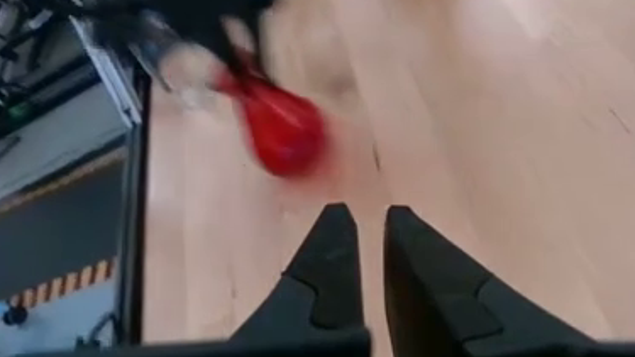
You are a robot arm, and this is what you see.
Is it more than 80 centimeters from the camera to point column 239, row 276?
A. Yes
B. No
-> B
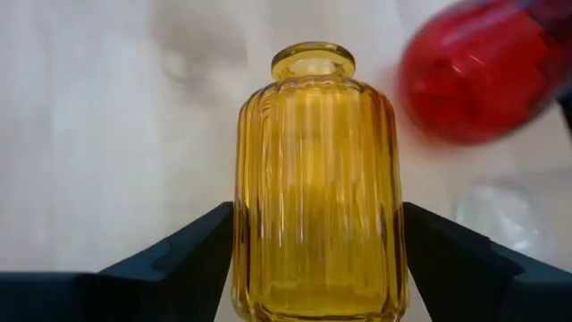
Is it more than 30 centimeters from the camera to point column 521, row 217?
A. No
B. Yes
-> A
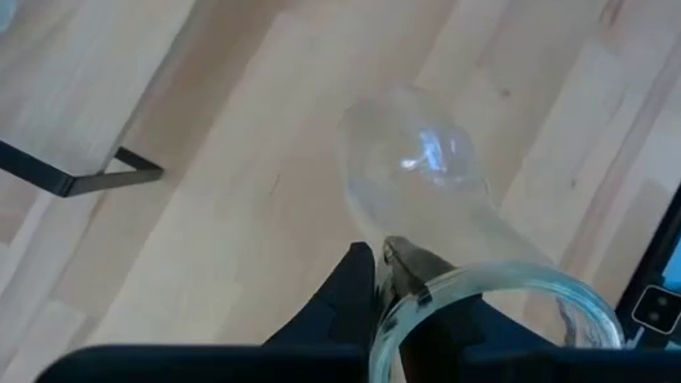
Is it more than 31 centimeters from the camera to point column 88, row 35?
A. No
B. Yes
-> A
